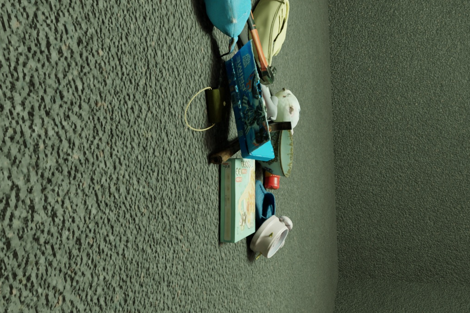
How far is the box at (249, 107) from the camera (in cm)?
95.8
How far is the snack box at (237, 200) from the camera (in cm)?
102.3
